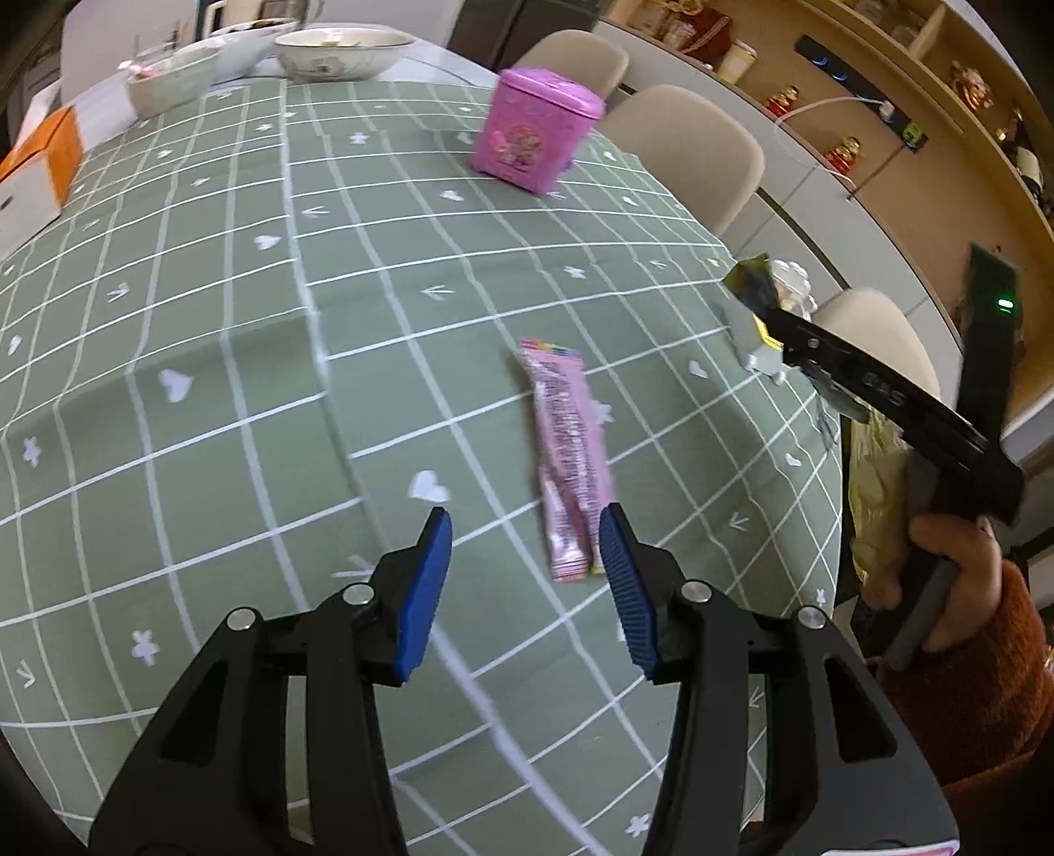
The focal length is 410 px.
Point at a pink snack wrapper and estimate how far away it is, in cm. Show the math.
Pixel: (566, 448)
Edges: (539, 462), (606, 451)
Size in the image = √((606 − 539)² + (462 − 451)²) = 68 px
Real size ≈ 3.2 cm
Depth = focal length × real size ÷ size in the image = 410 × 3.2 ÷ 68 = 19.3 cm
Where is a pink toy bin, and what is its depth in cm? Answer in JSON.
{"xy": [533, 129], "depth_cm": 24.0}
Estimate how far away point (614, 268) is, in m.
0.280
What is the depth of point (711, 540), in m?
0.197
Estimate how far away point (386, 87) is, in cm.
32.8
